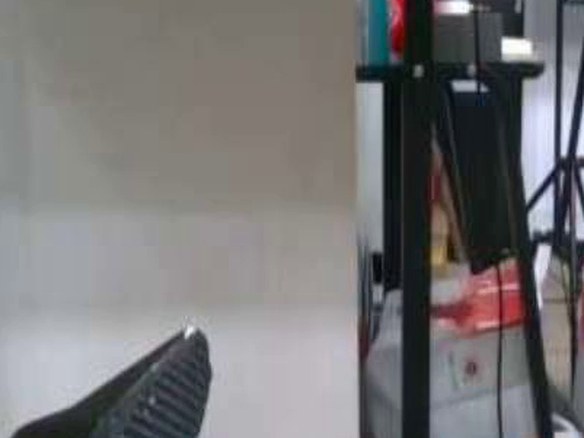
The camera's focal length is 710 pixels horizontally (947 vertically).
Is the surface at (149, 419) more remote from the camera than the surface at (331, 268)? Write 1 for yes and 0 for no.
0
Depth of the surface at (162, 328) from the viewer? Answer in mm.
approximately 869 mm
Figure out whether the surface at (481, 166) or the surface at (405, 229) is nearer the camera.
the surface at (405, 229)
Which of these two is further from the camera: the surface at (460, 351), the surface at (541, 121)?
the surface at (541, 121)
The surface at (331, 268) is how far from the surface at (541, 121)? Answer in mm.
approximately 2147 mm
